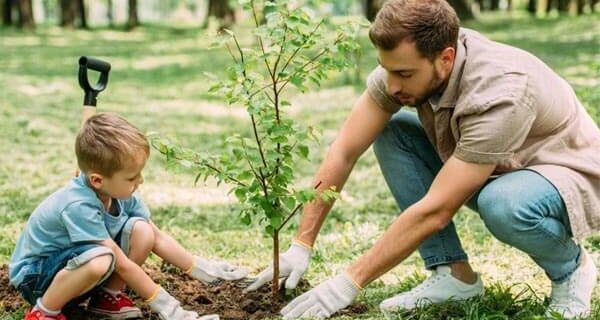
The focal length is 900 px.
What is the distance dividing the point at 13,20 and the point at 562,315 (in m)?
32.9

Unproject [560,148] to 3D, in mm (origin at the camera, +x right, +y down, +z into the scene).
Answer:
(970, -43, 3338)

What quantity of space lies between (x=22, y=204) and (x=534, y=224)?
360 centimetres

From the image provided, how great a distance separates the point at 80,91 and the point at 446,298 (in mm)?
9535

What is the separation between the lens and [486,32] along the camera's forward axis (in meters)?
19.5

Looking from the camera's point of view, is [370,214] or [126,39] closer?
[370,214]

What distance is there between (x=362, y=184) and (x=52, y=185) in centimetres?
220

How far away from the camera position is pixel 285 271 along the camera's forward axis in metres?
3.66

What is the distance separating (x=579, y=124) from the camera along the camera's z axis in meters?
3.41

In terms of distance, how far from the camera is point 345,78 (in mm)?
11898

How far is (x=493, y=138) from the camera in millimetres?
3072

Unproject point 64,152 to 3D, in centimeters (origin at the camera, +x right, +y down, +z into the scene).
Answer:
(-199, -6, 757)

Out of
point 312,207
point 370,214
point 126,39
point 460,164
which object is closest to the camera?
point 460,164

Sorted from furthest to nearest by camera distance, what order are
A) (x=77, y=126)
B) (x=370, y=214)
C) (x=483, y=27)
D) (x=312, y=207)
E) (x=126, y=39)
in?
(x=126, y=39) → (x=483, y=27) → (x=77, y=126) → (x=370, y=214) → (x=312, y=207)

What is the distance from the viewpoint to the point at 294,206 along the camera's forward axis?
338cm

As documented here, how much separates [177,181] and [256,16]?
3328 millimetres

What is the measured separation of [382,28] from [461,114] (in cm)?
41

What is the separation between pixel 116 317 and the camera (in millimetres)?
3449

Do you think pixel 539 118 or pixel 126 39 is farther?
pixel 126 39

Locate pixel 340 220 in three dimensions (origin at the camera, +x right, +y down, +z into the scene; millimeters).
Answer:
(246, 368, 5449)

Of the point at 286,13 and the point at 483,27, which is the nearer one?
the point at 286,13

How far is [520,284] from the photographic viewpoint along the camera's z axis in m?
3.96

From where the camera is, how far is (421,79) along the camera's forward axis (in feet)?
10.5
